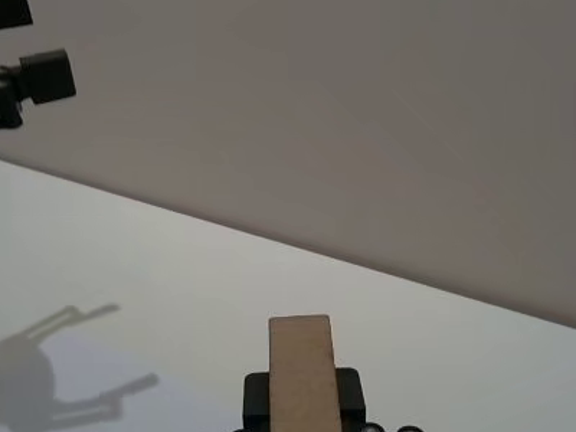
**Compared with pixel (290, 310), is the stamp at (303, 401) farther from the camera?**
nope

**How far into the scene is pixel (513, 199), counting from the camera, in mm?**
It's roughly 386 millimetres from the lens.

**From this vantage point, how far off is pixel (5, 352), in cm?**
It's about 38.4 centimetres away.

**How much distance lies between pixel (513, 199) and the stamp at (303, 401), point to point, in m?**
Around 0.290 metres.

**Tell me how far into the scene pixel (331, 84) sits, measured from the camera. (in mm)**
Approximately 412 millimetres.

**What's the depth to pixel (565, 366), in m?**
Estimated at 0.369 metres.

